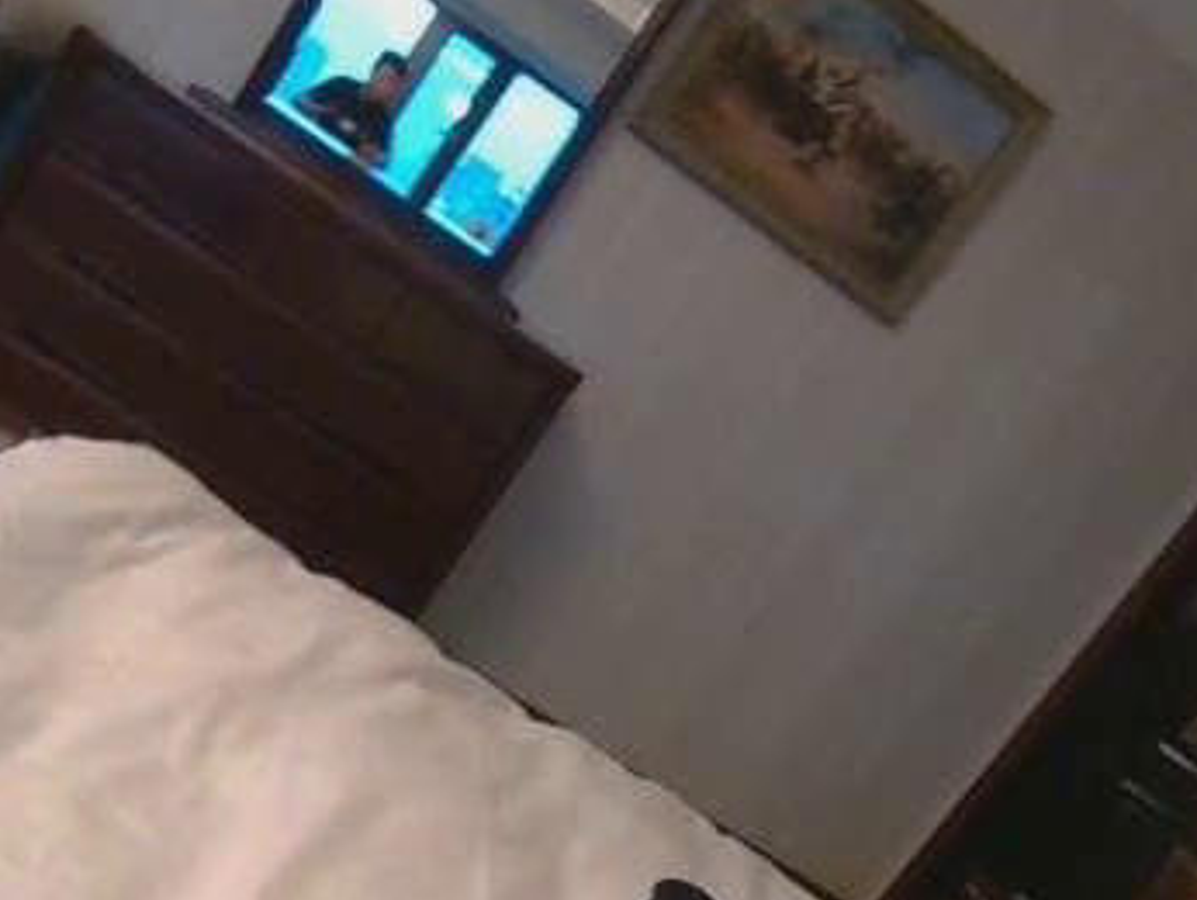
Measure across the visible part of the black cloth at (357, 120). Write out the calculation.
Real size ≈ 18.5 cm
Edge pixels: (321, 84), (385, 148)
Apparent size = √((385 - 321)² + (148 - 84)²) = 91 px
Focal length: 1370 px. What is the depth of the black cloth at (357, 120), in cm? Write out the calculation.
Depth = focal length × real size / apparent size = 1370 × 18.5 / 91 = 278.5 cm
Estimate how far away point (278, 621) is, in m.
1.170
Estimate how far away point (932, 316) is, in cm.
324.8
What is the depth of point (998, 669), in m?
3.550
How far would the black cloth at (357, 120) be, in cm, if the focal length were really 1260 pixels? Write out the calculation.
Depth = focal length × real size / apparent size = 1260 × 18.5 / 91 = 256.2 cm
